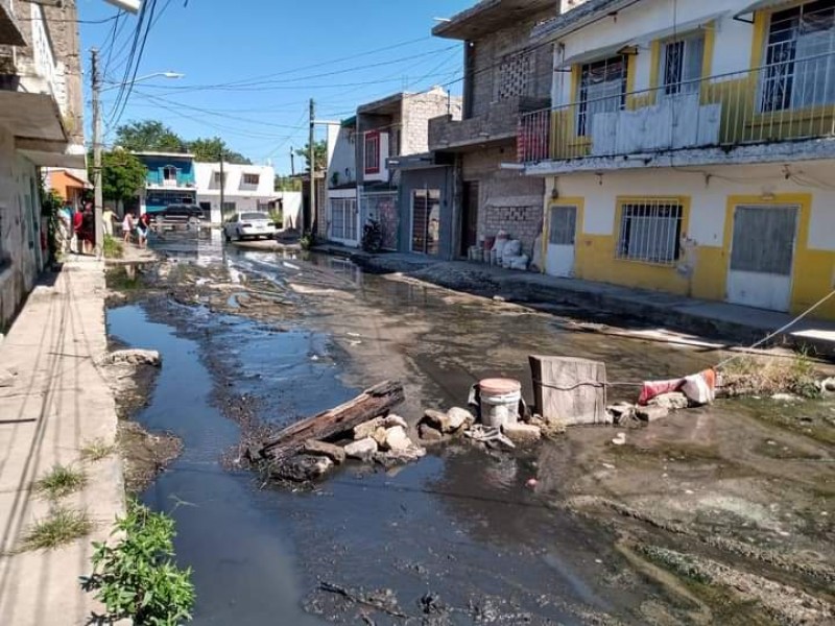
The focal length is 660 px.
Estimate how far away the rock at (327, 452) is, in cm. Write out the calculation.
Edges: (305, 442), (345, 458)
Actual size ≈ 39.3 cm
Size in the image = √((345 - 305)² + (458 - 442)²) = 43 px
Depth = focal length × actual size / size in the image = 660 × 39.3 / 43 = 603.2 cm
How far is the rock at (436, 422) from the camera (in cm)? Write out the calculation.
Edges: (421, 417), (449, 429)
Actual size ≈ 31.3 cm
Size in the image = √((449 - 421)² + (429 - 417)²) = 30 px
Depth = focal length × actual size / size in the image = 660 × 31.3 / 30 = 688.6 cm
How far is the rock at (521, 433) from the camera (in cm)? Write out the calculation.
Edges: (503, 433), (540, 430)
Actual size ≈ 37.8 cm
Size in the image = √((540 - 503)² + (433 - 430)²) = 37 px
Depth = focal length × actual size / size in the image = 660 × 37.8 / 37 = 674.3 cm
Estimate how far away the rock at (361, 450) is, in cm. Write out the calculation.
Edges: (344, 449), (377, 449)
Actual size ≈ 31.6 cm
Size in the image = 377 - 344 = 33 px
Depth = focal length × actual size / size in the image = 660 × 31.6 / 33 = 632.0 cm
